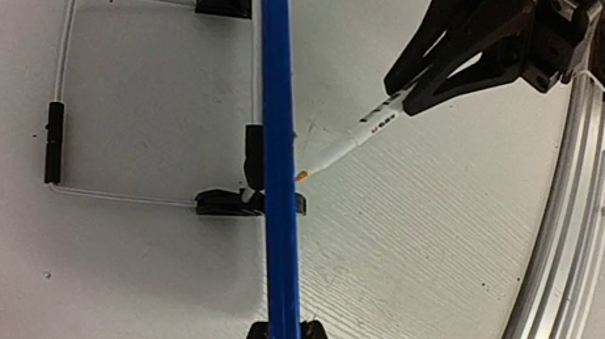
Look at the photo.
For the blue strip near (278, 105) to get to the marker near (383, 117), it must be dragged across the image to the right.
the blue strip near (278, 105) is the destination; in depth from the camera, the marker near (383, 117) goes closer
